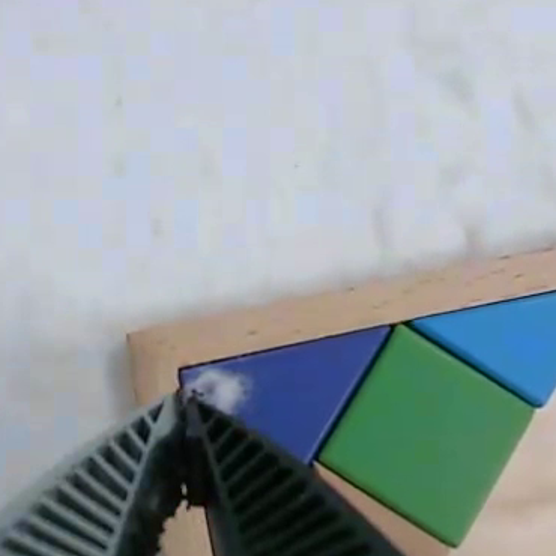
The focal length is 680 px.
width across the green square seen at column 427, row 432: 1.4 inches.
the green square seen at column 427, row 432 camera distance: 5.8 inches.
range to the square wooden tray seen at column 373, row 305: 6.1 inches.
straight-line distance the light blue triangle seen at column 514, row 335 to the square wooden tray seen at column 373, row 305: 1.3 inches.
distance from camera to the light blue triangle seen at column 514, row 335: 6.1 inches.
